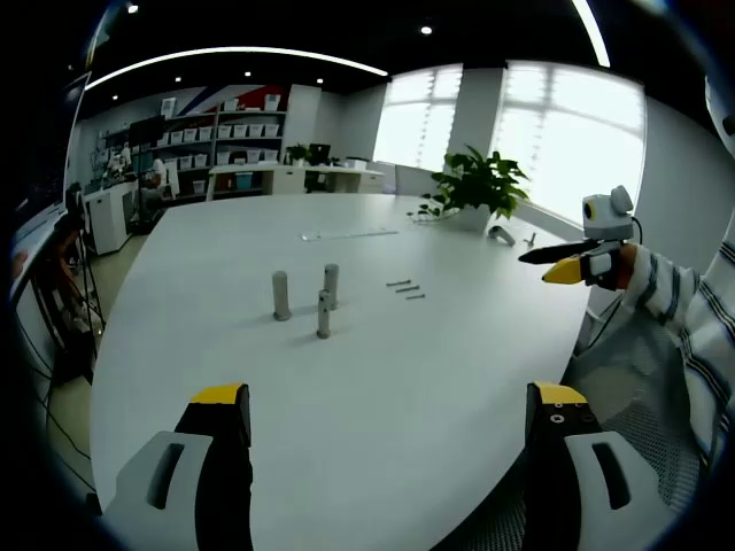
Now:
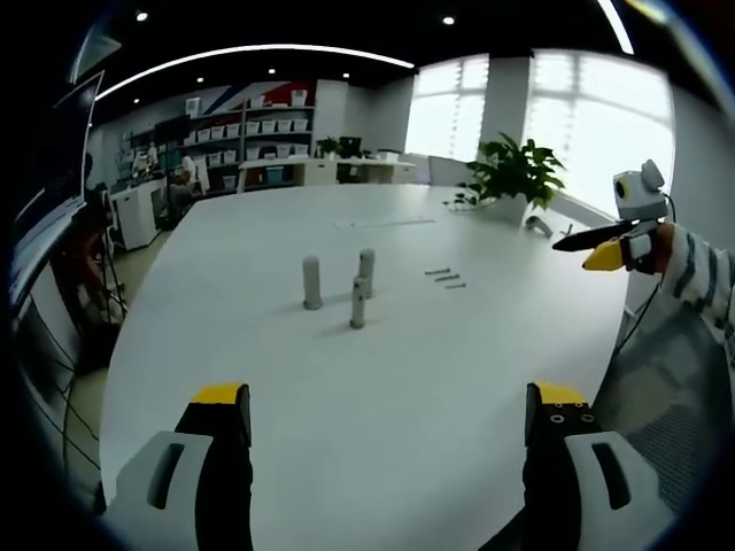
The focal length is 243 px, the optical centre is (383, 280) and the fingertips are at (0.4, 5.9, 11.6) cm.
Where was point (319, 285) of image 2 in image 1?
[287, 298]
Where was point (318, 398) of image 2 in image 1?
[291, 404]
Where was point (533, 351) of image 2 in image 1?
[500, 358]
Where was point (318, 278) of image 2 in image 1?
[286, 291]
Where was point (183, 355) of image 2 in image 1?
[162, 364]
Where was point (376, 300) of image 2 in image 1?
[340, 310]
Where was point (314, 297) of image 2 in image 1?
[283, 309]
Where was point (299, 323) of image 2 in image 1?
[269, 333]
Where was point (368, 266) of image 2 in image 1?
[332, 280]
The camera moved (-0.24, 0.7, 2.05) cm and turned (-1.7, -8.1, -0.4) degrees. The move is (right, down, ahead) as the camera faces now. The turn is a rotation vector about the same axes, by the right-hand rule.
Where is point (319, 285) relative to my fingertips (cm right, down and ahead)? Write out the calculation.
Match in image 1: (287, 298)
Lens distortion: small
Corrected for the turn = (287, 298) rotated by (1.7, 8.1, 0.4) degrees = (325, 290)
Parallax in x = 325 - 319 = 6 px, too small to triangulate
Depth ≈ 29.0 cm
Right of the camera ≈ -7.8 cm
Down from the camera ≈ 0.6 cm
Offset = (right, down, depth) - fingertips = (-7.8, 0.6, 29.0) - (0.4, 5.9, 11.6) = (-8.2, -5.3, 17.4) cm
Is that point where the fingertips would close? no
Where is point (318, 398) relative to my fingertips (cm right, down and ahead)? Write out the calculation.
Match in image 1: (291, 404)
Lens distortion: too large to triangulate
Depth ≈ 19.2 cm
Right of the camera ≈ -5.8 cm
Down from the camera ≈ 10.5 cm
Offset = (right, down, depth) - fingertips = (-5.8, 10.5, 19.2) - (0.4, 5.9, 11.6) = (-6.2, 4.6, 7.6) cm
Is that point where the fingertips would close? no
